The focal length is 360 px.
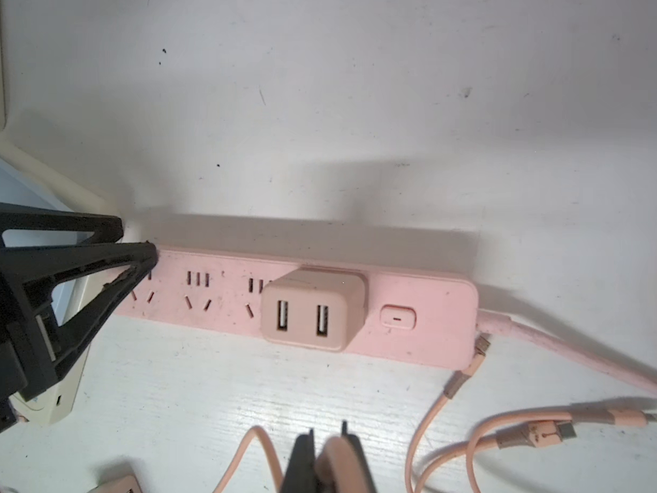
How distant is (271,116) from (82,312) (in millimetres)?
150

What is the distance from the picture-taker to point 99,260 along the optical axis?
0.603ft

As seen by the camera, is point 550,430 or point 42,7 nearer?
point 550,430

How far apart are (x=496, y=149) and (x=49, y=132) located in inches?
12.54

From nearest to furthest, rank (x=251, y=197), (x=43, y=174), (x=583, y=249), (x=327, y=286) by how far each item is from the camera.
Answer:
(x=327, y=286) < (x=583, y=249) < (x=251, y=197) < (x=43, y=174)

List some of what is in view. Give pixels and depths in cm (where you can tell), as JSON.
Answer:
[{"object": "pink two-port USB charger block", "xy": [311, 315], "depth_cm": 15.1}, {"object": "pink braided cable", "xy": [336, 464]}]

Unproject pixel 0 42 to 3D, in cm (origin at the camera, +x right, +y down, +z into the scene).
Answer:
(-25.9, -15.0, 28.3)

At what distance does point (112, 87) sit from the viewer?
0.258 metres

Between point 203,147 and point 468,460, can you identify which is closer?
point 468,460

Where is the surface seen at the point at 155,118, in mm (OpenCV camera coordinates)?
(-121, -83, 251)

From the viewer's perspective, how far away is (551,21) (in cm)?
18.4

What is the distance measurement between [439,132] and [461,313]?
0.305 feet

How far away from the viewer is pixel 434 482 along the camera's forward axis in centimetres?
21.7

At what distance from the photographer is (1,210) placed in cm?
18.8

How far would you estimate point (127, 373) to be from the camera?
275 mm

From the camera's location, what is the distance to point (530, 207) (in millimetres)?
192

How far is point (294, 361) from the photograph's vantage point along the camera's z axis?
23.6 cm

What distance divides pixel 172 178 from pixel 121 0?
0.121m
